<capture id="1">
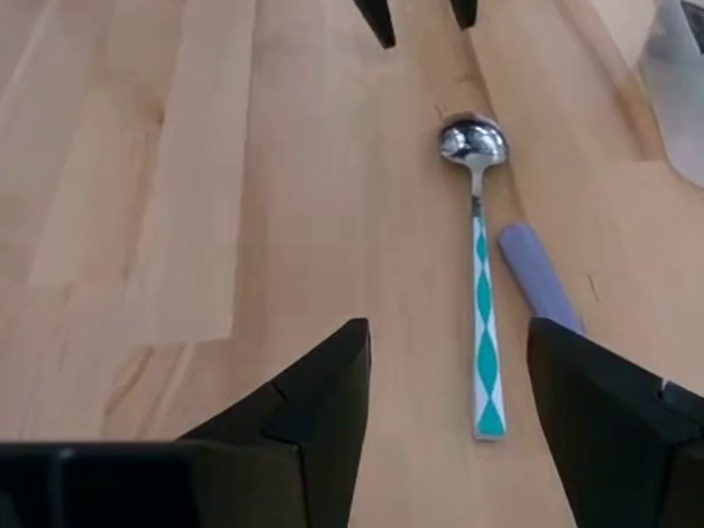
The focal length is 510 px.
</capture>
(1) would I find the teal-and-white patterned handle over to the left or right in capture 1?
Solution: Right.
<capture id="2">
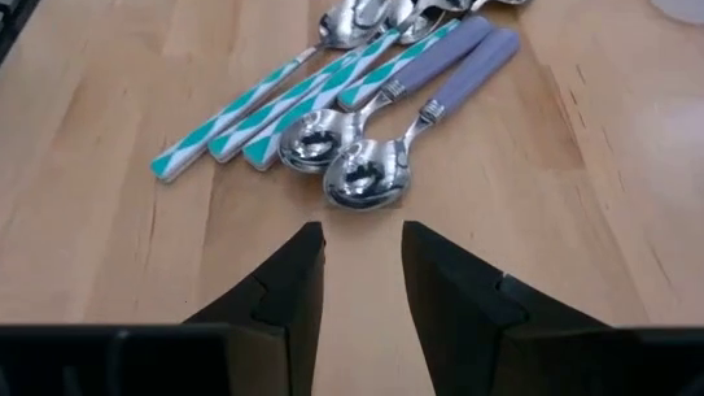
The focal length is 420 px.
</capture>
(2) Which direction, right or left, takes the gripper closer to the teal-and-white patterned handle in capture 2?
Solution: Left.
